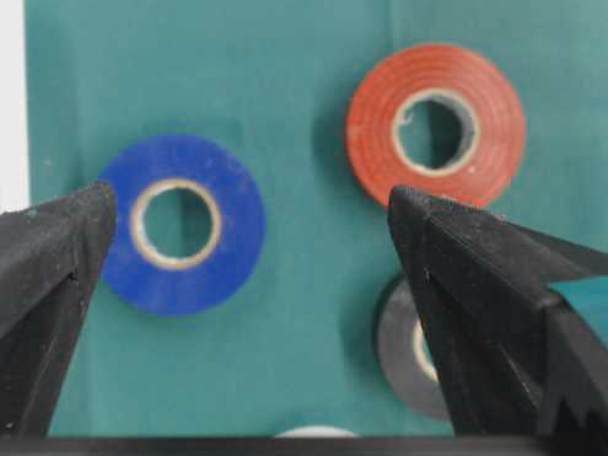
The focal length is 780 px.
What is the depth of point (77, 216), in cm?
13.8
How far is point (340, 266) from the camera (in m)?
0.349
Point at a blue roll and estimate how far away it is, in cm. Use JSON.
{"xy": [163, 285], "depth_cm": 33.0}
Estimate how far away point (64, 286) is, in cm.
14.1
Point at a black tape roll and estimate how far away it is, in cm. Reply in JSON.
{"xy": [404, 359], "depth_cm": 32.9}
